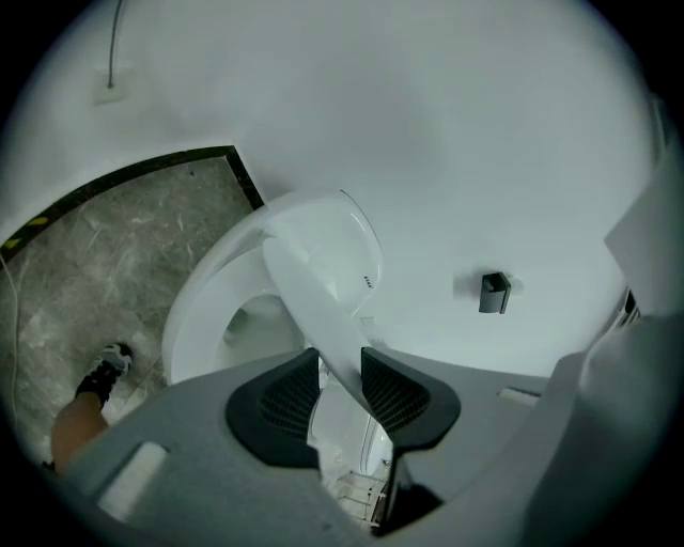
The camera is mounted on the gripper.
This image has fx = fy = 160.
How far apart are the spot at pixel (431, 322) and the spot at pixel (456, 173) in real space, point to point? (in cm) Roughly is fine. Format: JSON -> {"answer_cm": 79}
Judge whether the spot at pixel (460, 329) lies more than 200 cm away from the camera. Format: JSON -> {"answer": false}
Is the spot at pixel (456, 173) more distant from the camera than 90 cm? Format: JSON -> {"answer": false}
